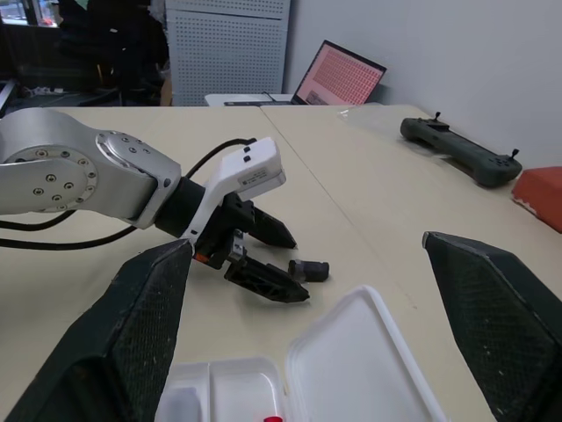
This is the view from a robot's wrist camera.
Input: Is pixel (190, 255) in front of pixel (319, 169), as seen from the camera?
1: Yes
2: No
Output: 1
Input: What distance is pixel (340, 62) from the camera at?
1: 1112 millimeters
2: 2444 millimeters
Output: 1
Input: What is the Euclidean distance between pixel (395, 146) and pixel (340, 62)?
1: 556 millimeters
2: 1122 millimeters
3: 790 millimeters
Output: 1
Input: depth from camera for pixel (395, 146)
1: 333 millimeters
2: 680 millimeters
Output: 2
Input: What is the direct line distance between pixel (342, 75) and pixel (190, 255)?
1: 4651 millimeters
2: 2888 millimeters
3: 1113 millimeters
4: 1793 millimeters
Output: 3
